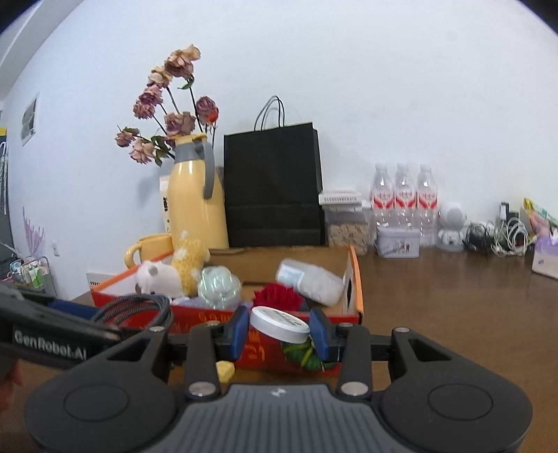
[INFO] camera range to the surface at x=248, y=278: 18.3 inches
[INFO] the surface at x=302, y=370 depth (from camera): 8.8 inches
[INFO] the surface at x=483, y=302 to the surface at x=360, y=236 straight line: 13.0 inches
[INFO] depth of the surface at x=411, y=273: 18.3 inches
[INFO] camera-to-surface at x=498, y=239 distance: 20.6 inches
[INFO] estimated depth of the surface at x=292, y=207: 24.8 inches
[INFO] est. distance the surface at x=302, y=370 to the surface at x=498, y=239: 26.2 inches
